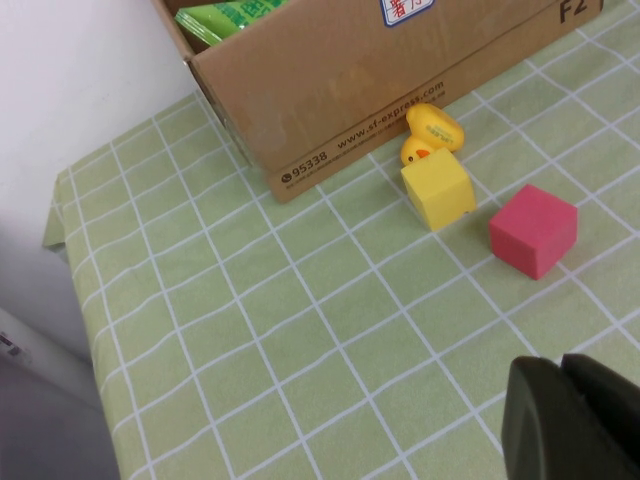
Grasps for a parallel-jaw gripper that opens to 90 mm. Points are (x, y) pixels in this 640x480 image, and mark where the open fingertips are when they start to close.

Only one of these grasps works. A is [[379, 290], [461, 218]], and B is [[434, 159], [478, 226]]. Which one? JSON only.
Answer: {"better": "B", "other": "finger_hits_object"}

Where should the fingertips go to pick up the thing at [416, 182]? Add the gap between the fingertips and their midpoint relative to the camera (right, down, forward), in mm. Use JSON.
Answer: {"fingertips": [[402, 216], [476, 181]], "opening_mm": 59, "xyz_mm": [90, -36, 445]}

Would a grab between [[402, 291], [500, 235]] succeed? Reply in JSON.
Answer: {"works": false, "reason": "finger_hits_object"}

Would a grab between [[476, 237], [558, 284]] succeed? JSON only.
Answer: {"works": true}

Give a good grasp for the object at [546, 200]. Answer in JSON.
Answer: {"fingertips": [[479, 265], [585, 213]]}

